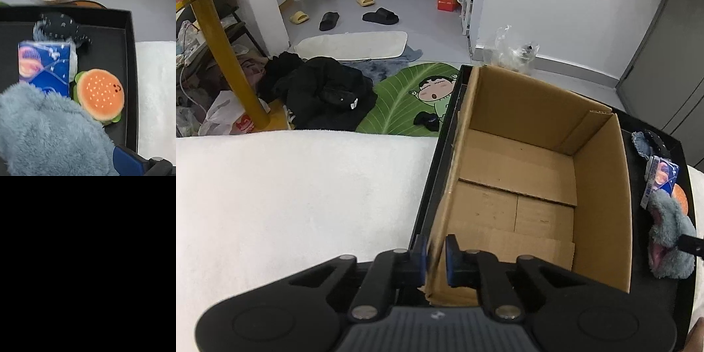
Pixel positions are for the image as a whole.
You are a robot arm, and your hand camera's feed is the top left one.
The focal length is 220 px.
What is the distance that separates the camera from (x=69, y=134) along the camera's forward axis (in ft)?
0.473

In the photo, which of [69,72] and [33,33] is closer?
[69,72]

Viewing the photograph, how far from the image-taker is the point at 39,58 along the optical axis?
0.677 ft

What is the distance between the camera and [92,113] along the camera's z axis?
20.5 cm

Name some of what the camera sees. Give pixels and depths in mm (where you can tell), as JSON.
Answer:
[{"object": "grey plush", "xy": [52, 149]}, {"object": "blue tissue pack", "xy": [43, 68], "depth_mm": 207}, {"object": "dark spotted soft toy", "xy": [58, 29], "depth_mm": 242}]

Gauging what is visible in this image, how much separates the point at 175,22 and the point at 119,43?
947 millimetres

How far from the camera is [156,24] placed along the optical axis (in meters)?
1.050

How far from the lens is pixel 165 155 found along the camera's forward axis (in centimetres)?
20.6

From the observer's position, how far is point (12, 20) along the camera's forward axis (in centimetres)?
29.6

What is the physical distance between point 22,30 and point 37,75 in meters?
0.121

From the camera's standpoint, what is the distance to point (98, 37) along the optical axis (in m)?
0.289

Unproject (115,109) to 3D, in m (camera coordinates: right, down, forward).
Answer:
(0.027, 0.021, 0.211)

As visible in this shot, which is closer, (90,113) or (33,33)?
(90,113)

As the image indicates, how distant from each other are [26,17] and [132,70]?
0.167 m

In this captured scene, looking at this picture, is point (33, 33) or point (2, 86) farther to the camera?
point (33, 33)

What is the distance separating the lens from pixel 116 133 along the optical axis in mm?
226

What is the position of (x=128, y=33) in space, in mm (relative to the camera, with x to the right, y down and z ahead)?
(56, -72, 280)

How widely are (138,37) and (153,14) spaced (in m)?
0.224
